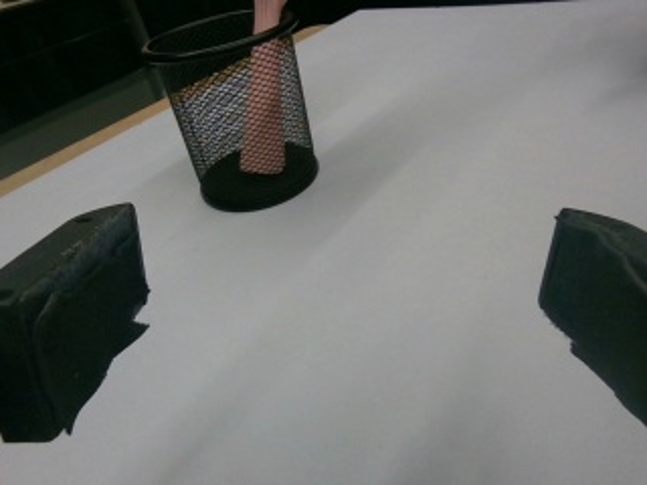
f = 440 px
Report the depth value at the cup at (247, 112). 9.7 in.
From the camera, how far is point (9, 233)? 12.2 in.
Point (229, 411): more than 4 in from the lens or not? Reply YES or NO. YES.
